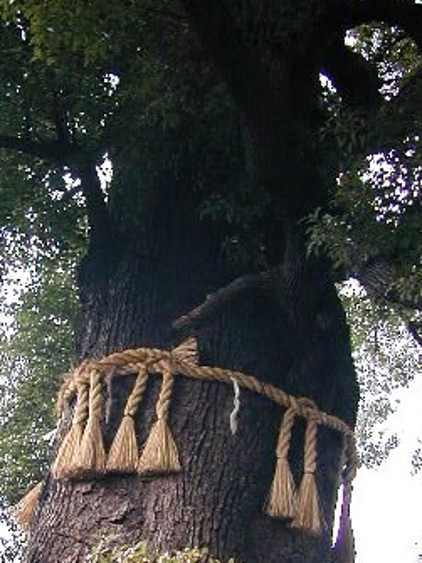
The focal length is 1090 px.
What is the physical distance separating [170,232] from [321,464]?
1.78 meters

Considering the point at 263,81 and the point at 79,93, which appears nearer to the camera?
the point at 263,81

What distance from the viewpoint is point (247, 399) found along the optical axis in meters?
6.12

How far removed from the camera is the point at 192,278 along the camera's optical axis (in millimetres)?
6837

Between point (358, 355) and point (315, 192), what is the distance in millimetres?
4814

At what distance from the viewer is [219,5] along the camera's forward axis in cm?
545

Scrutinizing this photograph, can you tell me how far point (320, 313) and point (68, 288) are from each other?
2.47 metres

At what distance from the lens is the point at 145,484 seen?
5766 millimetres

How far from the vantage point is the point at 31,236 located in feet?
25.4

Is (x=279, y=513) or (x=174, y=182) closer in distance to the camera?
(x=279, y=513)

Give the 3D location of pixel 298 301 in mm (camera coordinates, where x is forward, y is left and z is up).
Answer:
(6314, -500, -117)

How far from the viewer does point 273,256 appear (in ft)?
22.5

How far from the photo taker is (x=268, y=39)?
246 inches

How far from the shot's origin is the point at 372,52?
7779mm

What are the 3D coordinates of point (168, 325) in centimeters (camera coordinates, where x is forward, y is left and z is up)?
(652, 25, -26)

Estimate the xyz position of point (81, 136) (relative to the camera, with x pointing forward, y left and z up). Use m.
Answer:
(7.10, 0.84, 0.93)

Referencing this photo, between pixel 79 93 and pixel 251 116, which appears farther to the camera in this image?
pixel 79 93

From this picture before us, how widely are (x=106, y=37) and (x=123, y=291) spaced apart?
4.93ft

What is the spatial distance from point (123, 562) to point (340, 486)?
264 centimetres

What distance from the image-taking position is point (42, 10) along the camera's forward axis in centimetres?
613

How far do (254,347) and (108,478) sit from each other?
123 centimetres
